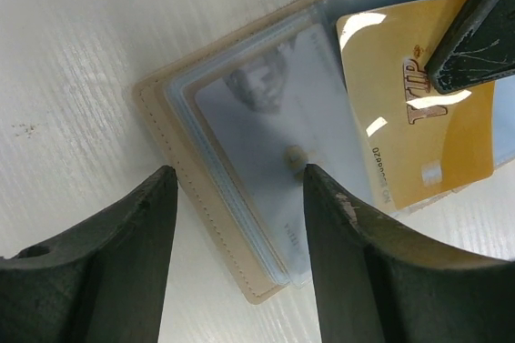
Question: Guess how far the card holder at pixel (245, 106) is from the lens.
Answer: 5.7 inches

Question: The gold card at pixel (427, 129) within 1 inch of the fingers' ends? True or false?
Answer: false

Question: how far in front of the tool tip is the white-grey VIP card at pixel (271, 104), along the approach
Answer: 0.7 inches

Question: do i go right to grab the white-grey VIP card at pixel (271, 104)? True or false?
Answer: true

